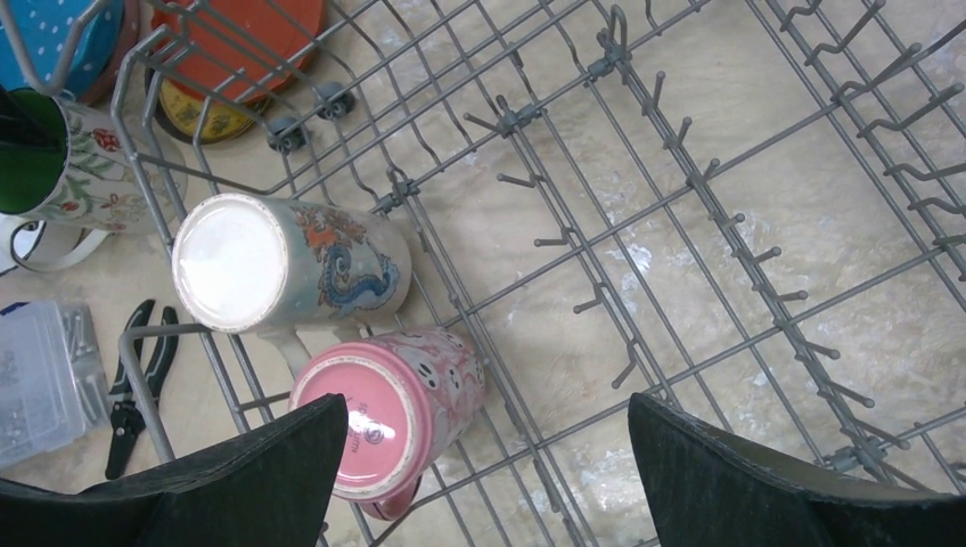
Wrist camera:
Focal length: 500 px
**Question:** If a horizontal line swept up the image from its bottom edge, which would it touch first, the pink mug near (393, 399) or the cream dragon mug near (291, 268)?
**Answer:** the pink mug

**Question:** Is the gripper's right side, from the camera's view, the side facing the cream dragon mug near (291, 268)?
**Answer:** no

